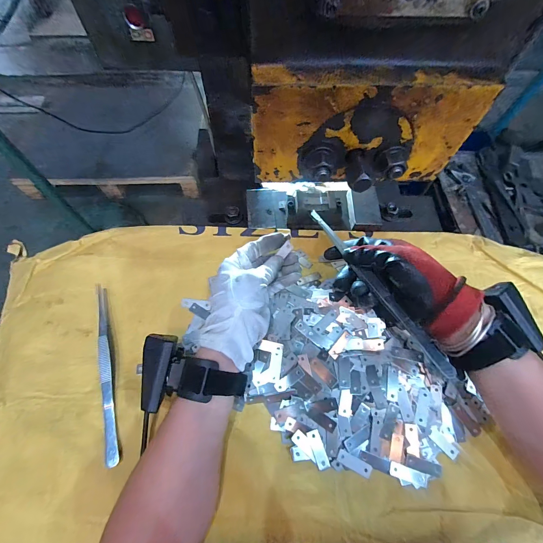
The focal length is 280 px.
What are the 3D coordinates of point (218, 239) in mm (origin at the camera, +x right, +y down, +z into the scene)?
(-73, -45, 392)

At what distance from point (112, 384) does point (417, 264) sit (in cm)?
34.1

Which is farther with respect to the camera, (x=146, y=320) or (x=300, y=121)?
(x=146, y=320)

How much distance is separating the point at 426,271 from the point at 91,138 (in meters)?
1.376

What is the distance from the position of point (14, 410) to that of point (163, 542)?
0.664 feet

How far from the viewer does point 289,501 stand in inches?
10.54

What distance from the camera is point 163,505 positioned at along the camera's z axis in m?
0.221

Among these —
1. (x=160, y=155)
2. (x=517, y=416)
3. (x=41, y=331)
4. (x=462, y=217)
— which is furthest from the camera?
(x=160, y=155)

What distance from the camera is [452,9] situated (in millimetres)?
156

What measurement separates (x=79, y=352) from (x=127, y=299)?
75 millimetres

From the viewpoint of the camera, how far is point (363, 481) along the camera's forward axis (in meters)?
0.276

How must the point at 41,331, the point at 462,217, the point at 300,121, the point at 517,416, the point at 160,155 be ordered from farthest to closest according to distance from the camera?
the point at 160,155, the point at 462,217, the point at 41,331, the point at 517,416, the point at 300,121

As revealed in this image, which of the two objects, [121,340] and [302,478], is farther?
[121,340]

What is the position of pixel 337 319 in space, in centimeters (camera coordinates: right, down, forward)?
(7.9, 5.8, 33.8)

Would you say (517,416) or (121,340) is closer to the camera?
(517,416)

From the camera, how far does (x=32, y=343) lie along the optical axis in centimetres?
30.9

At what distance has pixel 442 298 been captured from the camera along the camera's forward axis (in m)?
0.266

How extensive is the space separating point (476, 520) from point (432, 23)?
1.332 ft

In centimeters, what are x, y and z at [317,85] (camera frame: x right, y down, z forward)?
(2.9, -12.0, 18.2)

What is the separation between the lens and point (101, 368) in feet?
1.002

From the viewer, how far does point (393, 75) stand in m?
0.184

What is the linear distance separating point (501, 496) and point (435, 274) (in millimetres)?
224

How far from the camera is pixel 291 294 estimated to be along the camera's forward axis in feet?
1.176
